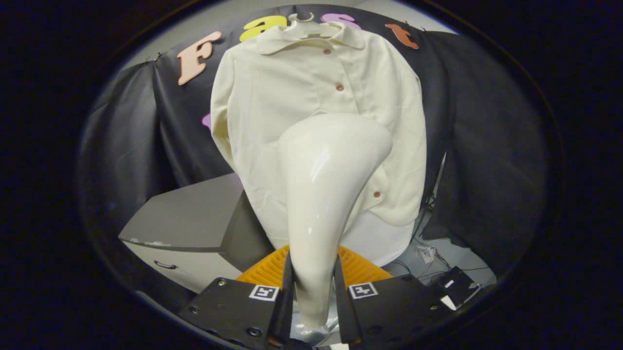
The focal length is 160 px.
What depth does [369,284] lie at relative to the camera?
65 mm

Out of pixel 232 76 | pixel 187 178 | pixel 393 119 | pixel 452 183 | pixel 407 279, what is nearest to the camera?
pixel 407 279

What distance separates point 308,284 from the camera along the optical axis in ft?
0.331

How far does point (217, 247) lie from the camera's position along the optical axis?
0.601 feet

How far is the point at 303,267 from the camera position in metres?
0.101

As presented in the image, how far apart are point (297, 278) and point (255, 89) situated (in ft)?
0.868

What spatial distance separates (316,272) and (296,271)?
0.61 inches

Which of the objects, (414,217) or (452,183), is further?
(452,183)

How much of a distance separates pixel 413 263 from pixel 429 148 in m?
1.034

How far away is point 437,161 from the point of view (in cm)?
74.7

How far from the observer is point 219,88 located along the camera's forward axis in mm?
175

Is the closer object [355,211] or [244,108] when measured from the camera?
[244,108]

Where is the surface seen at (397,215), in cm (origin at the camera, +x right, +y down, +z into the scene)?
(16.8, 8.0, 28.9)

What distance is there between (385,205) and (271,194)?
0.207 metres

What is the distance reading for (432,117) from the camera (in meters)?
0.597

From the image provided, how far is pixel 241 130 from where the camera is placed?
8.08 inches

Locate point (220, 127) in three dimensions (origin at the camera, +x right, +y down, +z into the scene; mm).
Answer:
(-154, -101, 213)
